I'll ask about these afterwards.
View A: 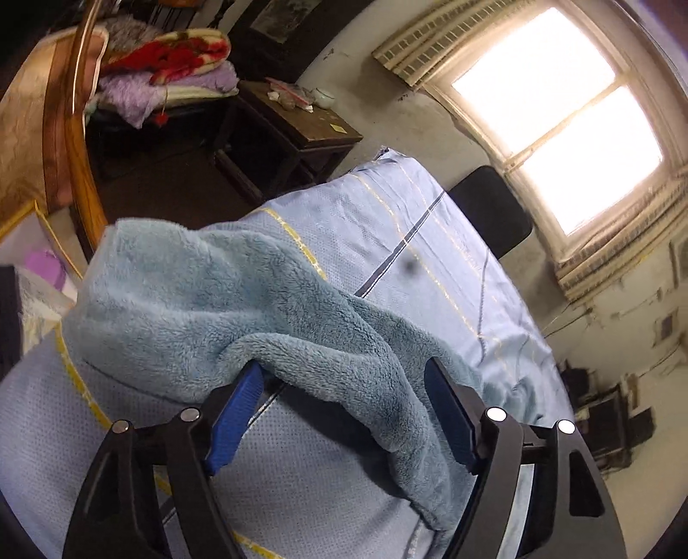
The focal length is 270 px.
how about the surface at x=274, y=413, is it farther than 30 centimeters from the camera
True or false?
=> false
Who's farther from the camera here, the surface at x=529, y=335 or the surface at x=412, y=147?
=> surface at x=412, y=147
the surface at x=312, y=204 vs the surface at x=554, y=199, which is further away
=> surface at x=554, y=199
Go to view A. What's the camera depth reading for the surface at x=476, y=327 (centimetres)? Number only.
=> 33.2
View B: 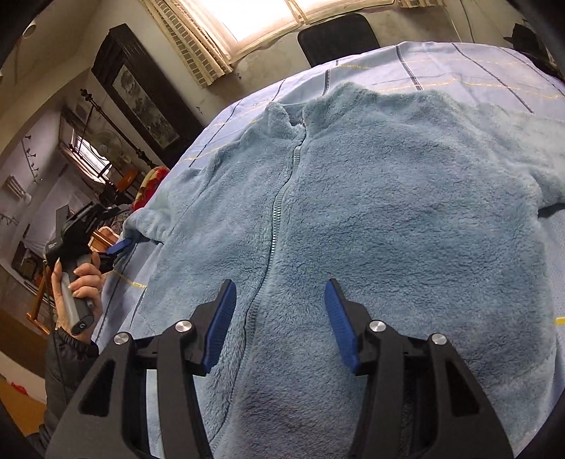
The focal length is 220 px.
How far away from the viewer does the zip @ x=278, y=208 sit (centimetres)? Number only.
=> 17.4
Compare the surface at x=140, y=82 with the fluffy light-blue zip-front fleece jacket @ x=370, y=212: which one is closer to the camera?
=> fluffy light-blue zip-front fleece jacket @ x=370, y=212
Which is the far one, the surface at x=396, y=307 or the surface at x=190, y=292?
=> surface at x=190, y=292
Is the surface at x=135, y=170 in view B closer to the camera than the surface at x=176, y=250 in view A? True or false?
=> false
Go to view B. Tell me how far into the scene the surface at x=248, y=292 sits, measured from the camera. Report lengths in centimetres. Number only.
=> 14.1
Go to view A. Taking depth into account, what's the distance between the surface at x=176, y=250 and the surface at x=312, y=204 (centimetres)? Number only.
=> 12.9
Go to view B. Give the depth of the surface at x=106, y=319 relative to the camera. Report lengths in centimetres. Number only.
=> 27.0
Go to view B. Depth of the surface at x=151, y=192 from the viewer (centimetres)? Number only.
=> 133.0
